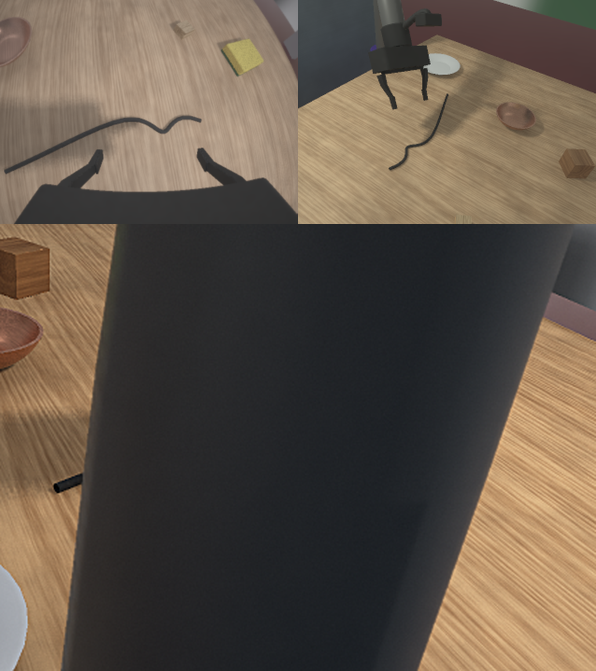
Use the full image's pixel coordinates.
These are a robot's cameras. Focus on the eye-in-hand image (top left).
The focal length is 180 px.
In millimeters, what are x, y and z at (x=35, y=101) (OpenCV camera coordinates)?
(-166, -13, 224)

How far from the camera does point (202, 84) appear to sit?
318 millimetres

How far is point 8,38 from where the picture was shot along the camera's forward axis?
0.751 ft

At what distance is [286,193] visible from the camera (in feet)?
1.020

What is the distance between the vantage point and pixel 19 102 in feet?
0.705

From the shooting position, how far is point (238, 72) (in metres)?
0.346

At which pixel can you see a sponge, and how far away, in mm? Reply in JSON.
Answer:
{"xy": [242, 56], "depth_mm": 343}

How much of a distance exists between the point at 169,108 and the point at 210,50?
0.581 feet

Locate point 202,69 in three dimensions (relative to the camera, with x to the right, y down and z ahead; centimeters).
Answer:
(10.7, -8.2, 33.0)

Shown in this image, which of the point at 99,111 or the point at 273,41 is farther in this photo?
the point at 273,41

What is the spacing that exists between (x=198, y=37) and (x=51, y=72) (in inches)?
11.89

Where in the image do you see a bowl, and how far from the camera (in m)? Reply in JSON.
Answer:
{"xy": [4, 42], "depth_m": 0.225}

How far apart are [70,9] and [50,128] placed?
9.34 inches

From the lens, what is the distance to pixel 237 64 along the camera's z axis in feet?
1.113

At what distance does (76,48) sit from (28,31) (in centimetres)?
9.4

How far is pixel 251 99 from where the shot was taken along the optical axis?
1.146ft

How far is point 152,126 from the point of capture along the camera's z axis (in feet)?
0.850

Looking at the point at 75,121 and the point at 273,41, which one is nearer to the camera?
the point at 75,121

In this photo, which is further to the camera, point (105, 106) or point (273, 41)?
point (273, 41)
